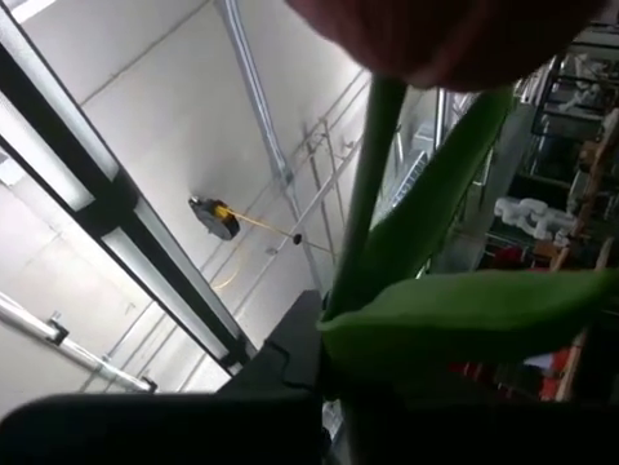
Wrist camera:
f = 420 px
pixel (x=107, y=349) depth estimate: 2.49 meters
pixel (x=195, y=122) to pixel (x=107, y=349) straight line: 1.48 meters
deeper object, pixel (x=18, y=107) vs pixel (x=160, y=388): pixel (x=160, y=388)
farther item, pixel (x=316, y=45) vs pixel (x=312, y=269): pixel (x=312, y=269)
pixel (x=195, y=122) depth value: 2.47 meters
pixel (x=450, y=333) distance to camera: 0.06 meters
pixel (x=316, y=45) ↔ pixel (x=312, y=269) distance: 2.08 meters
